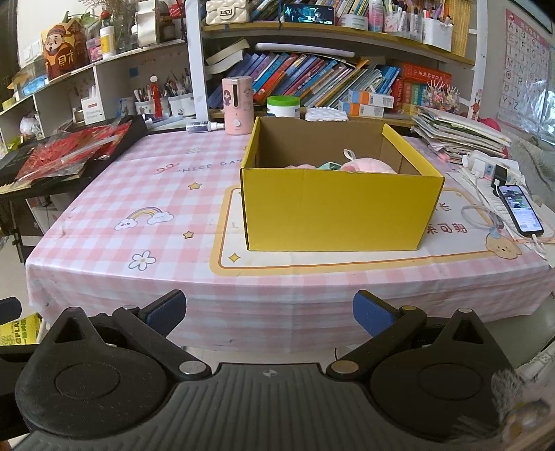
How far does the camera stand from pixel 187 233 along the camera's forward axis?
14.70 inches

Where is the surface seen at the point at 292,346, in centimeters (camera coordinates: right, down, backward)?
(3.7, 17.4, -36.5)

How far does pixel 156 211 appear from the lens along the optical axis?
422mm

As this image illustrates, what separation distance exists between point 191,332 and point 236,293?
122 mm

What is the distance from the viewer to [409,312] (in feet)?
0.26

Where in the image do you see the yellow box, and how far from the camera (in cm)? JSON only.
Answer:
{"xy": [340, 208], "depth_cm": 29.1}

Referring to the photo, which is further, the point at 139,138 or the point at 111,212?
the point at 139,138

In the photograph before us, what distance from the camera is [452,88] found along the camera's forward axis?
2.229ft

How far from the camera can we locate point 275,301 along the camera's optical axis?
312mm

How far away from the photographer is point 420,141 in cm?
71.5

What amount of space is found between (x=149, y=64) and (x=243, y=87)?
60.6cm

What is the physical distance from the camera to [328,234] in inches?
12.52

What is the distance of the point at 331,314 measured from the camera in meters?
0.32

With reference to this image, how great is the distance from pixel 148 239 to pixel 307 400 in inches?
14.59

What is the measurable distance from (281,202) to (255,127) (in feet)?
0.52

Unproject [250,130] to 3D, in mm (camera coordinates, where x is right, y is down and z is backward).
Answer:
(-48, -288, -709)

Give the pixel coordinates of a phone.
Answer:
(520, 208)

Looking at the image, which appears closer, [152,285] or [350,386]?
[350,386]

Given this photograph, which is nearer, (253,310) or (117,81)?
(253,310)
